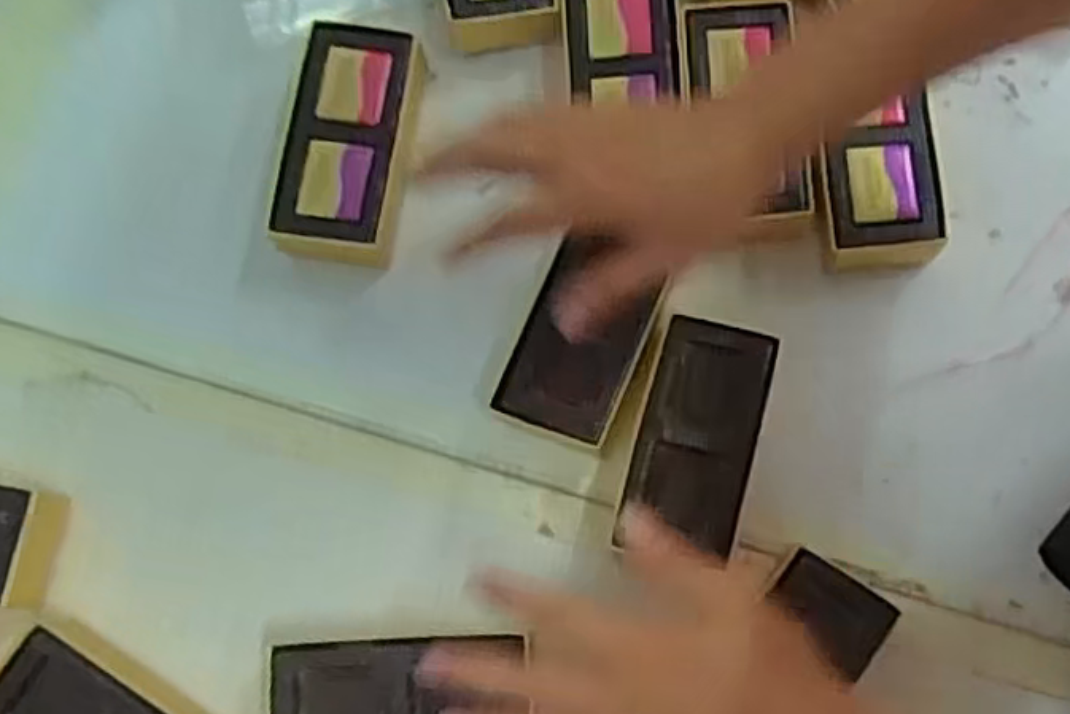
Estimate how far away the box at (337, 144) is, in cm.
49.5
